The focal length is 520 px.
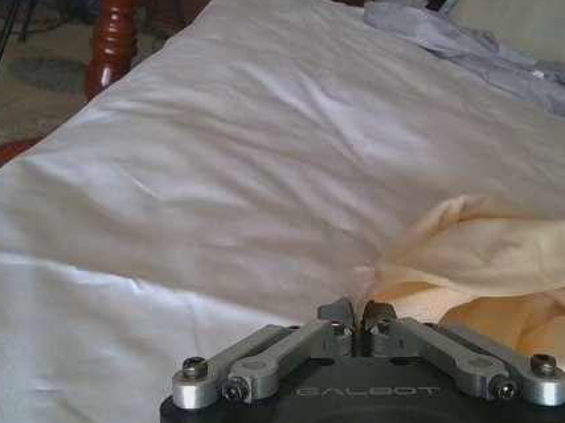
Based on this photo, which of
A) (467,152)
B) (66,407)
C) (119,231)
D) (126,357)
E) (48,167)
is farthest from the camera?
(467,152)

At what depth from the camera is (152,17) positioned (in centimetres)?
292.4

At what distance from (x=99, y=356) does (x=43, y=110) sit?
175.9 centimetres

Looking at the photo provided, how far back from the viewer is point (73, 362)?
0.217m

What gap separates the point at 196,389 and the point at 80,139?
0.306 metres

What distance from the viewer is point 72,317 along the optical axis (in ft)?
0.772

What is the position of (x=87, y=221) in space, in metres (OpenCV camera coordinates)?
(-0.107, 0.005, 0.298)

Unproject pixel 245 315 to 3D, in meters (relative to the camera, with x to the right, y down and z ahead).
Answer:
(-0.018, 0.051, 0.262)

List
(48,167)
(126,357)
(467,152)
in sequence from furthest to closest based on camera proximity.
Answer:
(467,152) → (48,167) → (126,357)

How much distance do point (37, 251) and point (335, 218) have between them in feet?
0.634

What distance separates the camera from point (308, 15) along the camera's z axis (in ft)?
3.482

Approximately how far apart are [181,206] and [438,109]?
0.461 meters

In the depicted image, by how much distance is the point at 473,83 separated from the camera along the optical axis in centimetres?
99.6

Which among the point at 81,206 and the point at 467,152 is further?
the point at 467,152

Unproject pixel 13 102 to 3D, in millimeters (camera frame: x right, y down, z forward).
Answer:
(-887, -364, 1782)

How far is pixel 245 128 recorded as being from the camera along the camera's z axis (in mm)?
471

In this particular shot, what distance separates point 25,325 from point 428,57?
1043 mm

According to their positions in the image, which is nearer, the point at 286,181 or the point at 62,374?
the point at 62,374

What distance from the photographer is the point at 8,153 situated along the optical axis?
137.3cm

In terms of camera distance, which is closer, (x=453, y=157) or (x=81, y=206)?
(x=81, y=206)

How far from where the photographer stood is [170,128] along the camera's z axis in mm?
417

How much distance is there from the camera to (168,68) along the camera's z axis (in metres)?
0.570

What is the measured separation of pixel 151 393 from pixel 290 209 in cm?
17.7
